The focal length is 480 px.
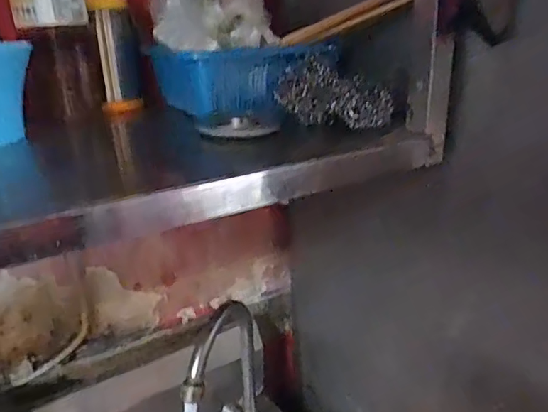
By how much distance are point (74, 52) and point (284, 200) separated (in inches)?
13.69

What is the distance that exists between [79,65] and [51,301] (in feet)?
1.070

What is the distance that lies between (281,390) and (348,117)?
0.594 metres

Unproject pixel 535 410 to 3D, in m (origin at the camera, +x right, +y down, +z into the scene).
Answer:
(0.240, 0.188, 0.444)

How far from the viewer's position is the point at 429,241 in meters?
0.501

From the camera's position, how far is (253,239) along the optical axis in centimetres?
77.1

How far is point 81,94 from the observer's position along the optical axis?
50.2 centimetres

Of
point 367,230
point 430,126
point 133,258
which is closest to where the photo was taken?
point 430,126

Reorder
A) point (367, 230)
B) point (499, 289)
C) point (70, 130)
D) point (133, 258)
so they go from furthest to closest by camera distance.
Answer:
point (133, 258), point (367, 230), point (70, 130), point (499, 289)

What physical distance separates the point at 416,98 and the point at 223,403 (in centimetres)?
55.6

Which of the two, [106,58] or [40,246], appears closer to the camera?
[106,58]

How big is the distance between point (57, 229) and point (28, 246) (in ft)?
0.132

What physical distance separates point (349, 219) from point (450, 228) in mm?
156

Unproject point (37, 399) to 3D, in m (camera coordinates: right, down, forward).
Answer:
(-0.320, 0.262, 0.654)

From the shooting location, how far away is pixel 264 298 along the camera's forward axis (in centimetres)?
82.3

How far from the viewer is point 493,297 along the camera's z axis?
0.455 m

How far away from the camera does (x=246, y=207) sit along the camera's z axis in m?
0.727

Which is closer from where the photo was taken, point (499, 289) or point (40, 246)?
point (499, 289)

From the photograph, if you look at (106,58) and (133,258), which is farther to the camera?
(133,258)

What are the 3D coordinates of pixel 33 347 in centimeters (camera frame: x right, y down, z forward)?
(-32.2, 19.0, 64.8)

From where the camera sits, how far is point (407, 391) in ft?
1.893

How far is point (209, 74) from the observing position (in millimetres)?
459

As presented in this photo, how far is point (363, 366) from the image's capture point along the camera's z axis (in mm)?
652
